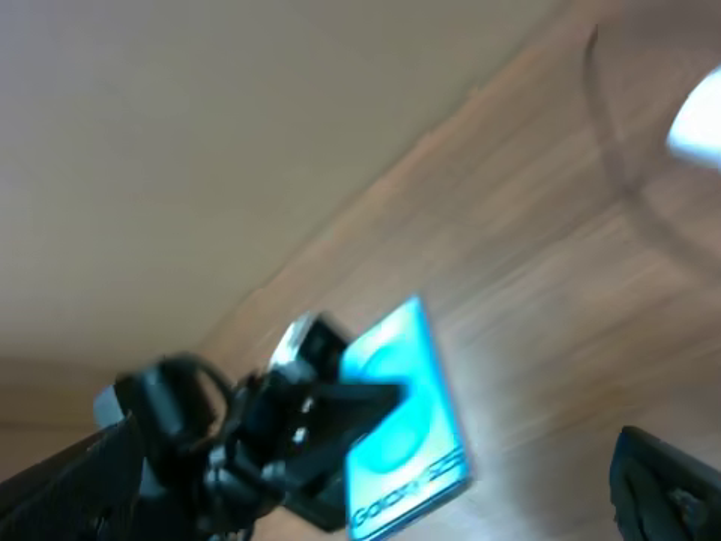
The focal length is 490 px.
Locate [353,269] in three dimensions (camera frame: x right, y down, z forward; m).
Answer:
(-0.009, -0.001, 0.672)

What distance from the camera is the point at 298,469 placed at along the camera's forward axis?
10.45 inches

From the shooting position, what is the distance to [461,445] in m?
0.217

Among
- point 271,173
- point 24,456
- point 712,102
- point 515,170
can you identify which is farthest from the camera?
point 24,456

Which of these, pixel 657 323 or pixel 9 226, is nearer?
pixel 657 323

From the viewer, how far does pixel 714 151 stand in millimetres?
384

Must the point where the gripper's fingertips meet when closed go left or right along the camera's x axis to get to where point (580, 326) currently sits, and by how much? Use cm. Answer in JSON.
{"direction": "right", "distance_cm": 19.3}

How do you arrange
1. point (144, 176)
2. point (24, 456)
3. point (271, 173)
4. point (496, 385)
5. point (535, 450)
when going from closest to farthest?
point (535, 450)
point (496, 385)
point (144, 176)
point (271, 173)
point (24, 456)

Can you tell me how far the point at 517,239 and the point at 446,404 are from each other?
301mm

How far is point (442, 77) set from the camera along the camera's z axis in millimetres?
576

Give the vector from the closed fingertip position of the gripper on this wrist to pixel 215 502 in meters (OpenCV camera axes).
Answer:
(-0.092, 0.108, 0.205)

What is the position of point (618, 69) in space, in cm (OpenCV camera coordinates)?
(25.2, -19.6, 46.3)

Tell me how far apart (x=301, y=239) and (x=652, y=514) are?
70.6 centimetres

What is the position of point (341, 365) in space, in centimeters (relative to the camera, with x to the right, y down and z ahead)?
(-1.2, 6.4, 32.7)

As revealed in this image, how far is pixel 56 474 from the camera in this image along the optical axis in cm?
7.2

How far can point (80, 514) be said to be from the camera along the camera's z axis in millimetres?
79

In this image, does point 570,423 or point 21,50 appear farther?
point 21,50

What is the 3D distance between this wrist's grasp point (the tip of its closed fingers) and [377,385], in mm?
176

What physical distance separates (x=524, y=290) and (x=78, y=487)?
0.449 m

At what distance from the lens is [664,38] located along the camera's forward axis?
43.7 centimetres

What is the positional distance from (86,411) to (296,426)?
2.757 feet

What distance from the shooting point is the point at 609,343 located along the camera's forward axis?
40.7 cm

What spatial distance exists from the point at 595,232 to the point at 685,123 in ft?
0.366

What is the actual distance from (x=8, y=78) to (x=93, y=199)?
169 mm

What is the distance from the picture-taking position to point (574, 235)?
45.3 cm

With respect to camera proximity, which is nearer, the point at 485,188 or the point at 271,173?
the point at 485,188

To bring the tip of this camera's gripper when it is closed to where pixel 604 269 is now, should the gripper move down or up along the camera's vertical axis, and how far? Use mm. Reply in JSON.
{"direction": "up", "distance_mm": 35}
